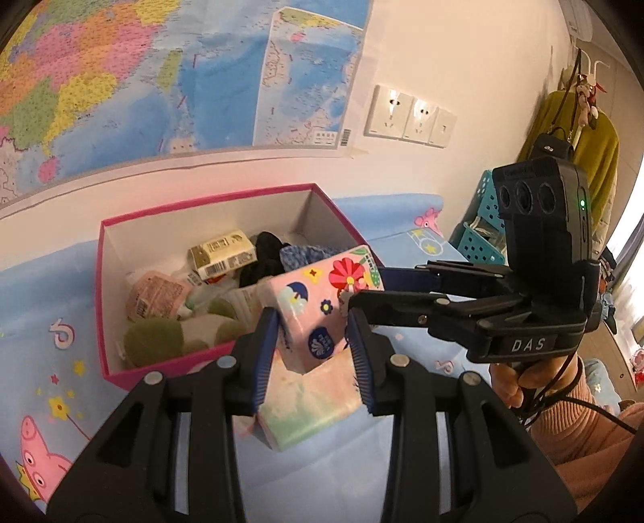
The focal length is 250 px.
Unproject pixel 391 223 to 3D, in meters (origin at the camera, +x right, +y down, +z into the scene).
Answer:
(0.165, -0.063, 0.497)

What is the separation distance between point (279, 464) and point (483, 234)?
0.895m

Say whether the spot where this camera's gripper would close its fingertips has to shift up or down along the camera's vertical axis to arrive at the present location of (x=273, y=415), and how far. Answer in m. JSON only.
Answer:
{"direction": "down", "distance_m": 0.092}

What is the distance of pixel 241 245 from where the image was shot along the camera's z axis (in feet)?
0.953

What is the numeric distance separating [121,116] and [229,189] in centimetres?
17.9

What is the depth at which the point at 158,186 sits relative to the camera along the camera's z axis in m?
0.256

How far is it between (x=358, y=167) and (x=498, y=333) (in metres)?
0.371

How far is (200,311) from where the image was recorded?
247mm

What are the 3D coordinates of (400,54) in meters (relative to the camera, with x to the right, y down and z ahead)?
(0.136, -0.306, 0.271)

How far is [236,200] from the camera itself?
28.8 centimetres

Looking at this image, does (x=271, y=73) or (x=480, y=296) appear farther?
(x=271, y=73)

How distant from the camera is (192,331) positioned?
7.57 inches

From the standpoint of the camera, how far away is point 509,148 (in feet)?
2.143

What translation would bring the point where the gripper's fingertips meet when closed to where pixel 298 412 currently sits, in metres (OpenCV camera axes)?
(-0.011, 0.092, 0.037)

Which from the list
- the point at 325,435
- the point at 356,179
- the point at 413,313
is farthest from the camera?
the point at 356,179

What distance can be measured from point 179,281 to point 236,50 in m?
0.272

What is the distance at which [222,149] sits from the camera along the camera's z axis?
10.65 inches

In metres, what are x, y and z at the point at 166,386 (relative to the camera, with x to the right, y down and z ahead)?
(-0.048, 0.043, 0.062)

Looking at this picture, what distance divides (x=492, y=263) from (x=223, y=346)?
2.875 feet

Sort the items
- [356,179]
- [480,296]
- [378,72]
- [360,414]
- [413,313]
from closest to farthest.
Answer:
1. [413,313]
2. [480,296]
3. [360,414]
4. [378,72]
5. [356,179]

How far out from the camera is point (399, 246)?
1.494ft

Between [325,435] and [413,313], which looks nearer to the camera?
[413,313]

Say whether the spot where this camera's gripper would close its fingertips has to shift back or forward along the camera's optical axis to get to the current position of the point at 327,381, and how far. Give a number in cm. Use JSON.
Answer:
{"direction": "forward", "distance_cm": 6.2}

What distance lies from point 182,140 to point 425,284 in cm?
28.4

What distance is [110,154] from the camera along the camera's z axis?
193 mm

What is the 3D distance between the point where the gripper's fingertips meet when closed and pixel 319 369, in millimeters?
96

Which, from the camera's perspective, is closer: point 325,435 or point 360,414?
point 325,435
